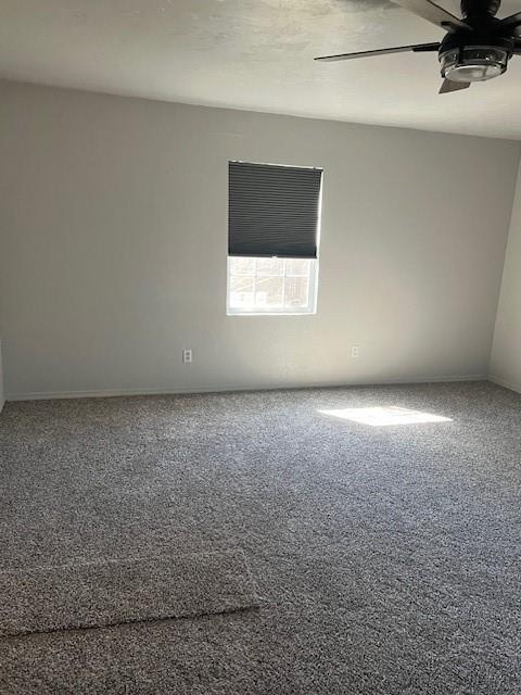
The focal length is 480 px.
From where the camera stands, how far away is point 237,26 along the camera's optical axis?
234 cm

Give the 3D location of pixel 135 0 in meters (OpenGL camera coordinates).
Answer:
(-0.55, 1.52, -2.12)

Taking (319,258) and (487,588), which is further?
(319,258)

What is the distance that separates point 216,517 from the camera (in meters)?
2.48

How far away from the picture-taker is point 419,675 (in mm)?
1609

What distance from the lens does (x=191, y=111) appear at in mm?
3951

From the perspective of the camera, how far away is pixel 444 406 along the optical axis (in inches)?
171

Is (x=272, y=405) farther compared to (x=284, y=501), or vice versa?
(x=272, y=405)

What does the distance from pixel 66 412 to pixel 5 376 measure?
2.09 ft

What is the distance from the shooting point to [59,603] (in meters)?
1.82

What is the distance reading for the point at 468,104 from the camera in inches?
140

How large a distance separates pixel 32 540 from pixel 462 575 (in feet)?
6.38

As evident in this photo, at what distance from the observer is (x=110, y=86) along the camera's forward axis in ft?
11.5

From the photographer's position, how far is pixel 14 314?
3.88m

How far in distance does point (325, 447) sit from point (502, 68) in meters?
2.38

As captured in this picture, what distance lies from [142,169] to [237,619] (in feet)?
11.0

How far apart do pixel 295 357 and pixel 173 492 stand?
2238mm

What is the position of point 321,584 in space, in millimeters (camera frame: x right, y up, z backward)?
(256, -991, -2018)

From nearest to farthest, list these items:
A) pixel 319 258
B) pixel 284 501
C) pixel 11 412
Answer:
pixel 284 501 < pixel 11 412 < pixel 319 258

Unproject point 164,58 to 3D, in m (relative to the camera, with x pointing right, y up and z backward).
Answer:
(-0.56, 1.69, -2.83)

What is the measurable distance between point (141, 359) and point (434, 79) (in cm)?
305

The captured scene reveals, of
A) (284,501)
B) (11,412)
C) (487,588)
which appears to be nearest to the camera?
(487,588)
